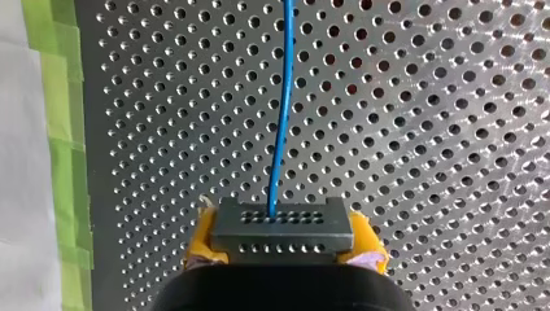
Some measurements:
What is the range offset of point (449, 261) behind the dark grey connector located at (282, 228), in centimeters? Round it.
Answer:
23 cm
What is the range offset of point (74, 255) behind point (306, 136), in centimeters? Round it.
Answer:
11 cm
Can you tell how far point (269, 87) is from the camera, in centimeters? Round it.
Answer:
31 cm
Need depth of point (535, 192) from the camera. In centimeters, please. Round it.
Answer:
30 cm
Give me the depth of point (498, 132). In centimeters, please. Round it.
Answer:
29 cm
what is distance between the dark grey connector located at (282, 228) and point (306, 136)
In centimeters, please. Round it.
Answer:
22 cm
